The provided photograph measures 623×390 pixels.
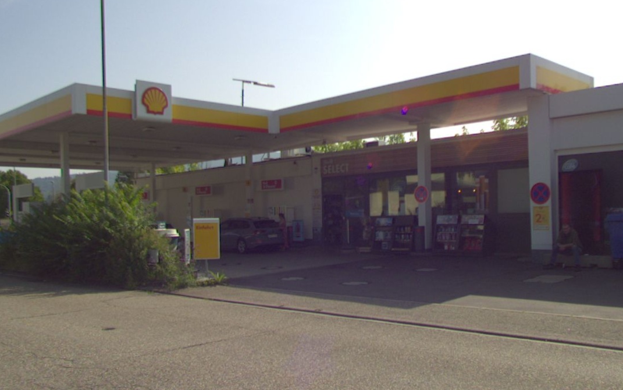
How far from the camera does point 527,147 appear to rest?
18.2 meters

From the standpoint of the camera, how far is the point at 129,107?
18062mm

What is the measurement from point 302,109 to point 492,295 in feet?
37.6

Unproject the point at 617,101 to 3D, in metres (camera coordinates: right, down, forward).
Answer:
(7.44, -2.20, 14.04)

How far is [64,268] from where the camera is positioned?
628 inches

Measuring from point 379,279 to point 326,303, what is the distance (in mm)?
3778

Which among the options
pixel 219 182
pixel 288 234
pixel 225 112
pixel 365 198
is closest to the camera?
pixel 225 112

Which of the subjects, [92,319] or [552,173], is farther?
[552,173]

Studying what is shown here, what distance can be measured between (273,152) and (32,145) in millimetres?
10335

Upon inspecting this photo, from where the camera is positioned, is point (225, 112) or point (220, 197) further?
point (220, 197)

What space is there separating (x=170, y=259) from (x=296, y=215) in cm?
1349

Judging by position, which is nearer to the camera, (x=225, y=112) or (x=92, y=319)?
(x=92, y=319)

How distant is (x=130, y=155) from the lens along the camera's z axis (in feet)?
94.7

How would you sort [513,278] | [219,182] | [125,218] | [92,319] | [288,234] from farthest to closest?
[219,182] > [288,234] > [125,218] > [513,278] > [92,319]

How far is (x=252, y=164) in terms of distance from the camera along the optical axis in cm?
2748

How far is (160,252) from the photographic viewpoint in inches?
565

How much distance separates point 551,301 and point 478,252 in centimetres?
848

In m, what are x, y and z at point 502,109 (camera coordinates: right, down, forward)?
(5.96, -2.58, 18.01)

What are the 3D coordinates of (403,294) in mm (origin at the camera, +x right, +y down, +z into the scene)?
(1938, 2031, 12081)

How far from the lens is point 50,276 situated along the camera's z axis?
55.4 ft

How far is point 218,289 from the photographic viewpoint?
13.9 m

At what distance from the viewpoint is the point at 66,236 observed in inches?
638

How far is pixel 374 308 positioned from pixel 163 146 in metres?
16.2
